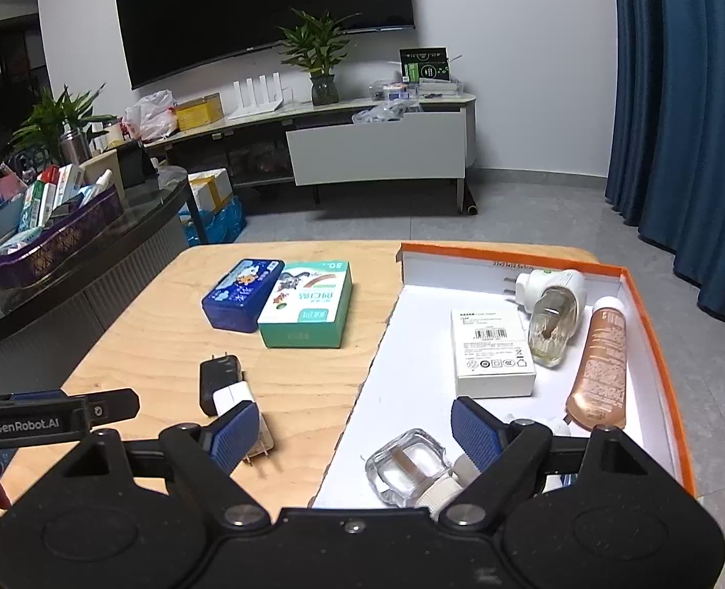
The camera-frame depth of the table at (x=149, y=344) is 37 cm.
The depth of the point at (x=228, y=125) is 134 cm.
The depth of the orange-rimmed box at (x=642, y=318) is 26 cm.
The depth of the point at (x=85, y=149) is 64 cm.
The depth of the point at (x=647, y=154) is 110 cm.
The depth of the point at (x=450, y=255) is 37 cm.
